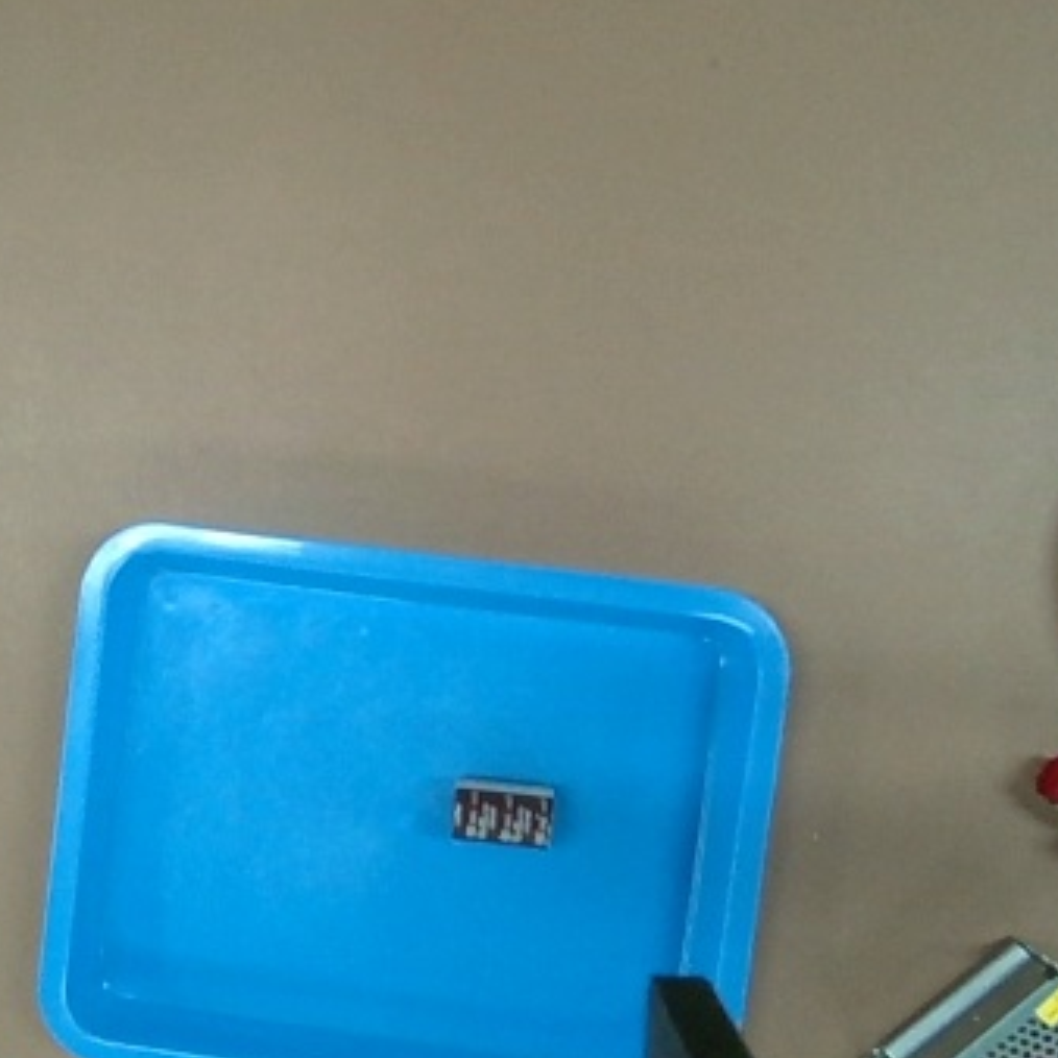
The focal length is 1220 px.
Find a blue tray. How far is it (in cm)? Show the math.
Pixel: (273, 918)
Opposite edges: (63, 787), (758, 877)
Span in the image = sqrt((758 - 63)**2 + (877 - 787)**2) = 701 px
Real span ~ 33.1 cm
Distance = focal length * real span / span in the image = 1220 * 33.1 / 701 = 57.6 cm
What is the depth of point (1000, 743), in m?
0.584
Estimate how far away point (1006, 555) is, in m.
0.581
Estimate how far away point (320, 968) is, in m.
0.602
